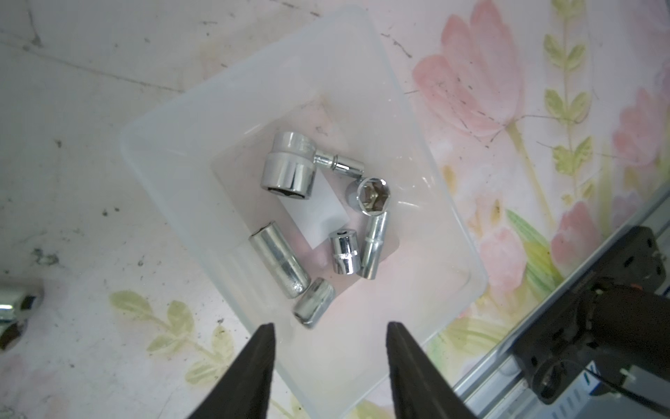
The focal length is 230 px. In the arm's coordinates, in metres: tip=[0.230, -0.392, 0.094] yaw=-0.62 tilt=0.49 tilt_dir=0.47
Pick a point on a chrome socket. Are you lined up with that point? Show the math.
Chrome socket: pixel (317, 299)
Spot straight below the gripper: (307, 282)
Gap right in the image ≈ 0.006 m
Gap up in the image ≈ -0.010 m
Image right, in the arm's axes = (cos(yaw), sin(yaw)) = (cos(-0.62), sin(-0.62)) = (0.814, -0.581)
Image up, in the arm's axes = (-sin(yaw), cos(yaw)) = (0.581, 0.814)
Move = gap right · image right + gap up · image up = 0.006 · (0.814, -0.581) + (-0.010) · (0.581, 0.814) = (-0.001, -0.012) m
Target = tip + move = (0.230, -0.392) + (-0.001, -0.012) = (0.229, -0.404) m
Distance to move = √((-0.001)² + (-0.012)²) = 0.012 m
Lined up (within 0.02 m)? 0.012 < 0.02, so yes
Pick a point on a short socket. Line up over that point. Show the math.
Short socket: pixel (343, 239)
Spot straight below the gripper: (307, 282)
Gap right in the image ≈ 0.024 m
Gap up in the image ≈ 0.026 m
Image right, in the arm's axes = (cos(yaw), sin(yaw)) = (cos(-0.62), sin(-0.62)) = (0.814, -0.581)
Image up, in the arm's axes = (-sin(yaw), cos(yaw)) = (0.581, 0.814)
Move = gap right · image right + gap up · image up = 0.024 · (0.814, -0.581) + 0.026 · (0.581, 0.814) = (0.035, 0.007) m
Target = tip + move = (0.230, -0.392) + (0.035, 0.007) = (0.265, -0.385) m
Distance to move = √(0.035² + 0.007²) = 0.036 m
Lined up to begin with (within 0.02 m)? 0.036 ≥ 0.02, so no
